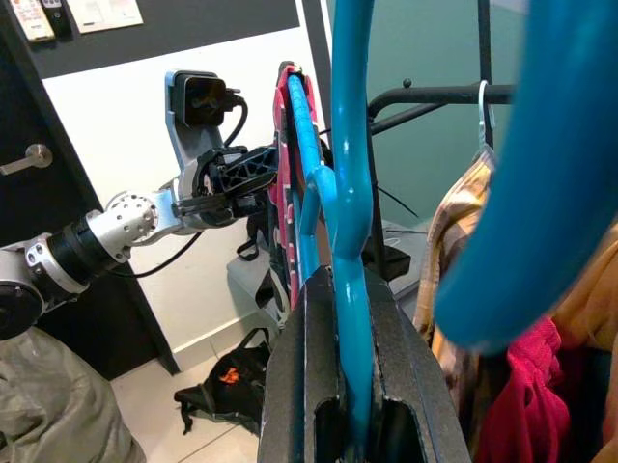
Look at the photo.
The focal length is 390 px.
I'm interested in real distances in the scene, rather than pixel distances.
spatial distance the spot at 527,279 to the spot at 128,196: 37.5 cm.
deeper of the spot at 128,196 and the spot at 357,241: The spot at 128,196.
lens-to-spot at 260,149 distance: 31.1 cm.
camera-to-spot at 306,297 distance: 8.2 cm.
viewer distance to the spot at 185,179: 33.2 cm.
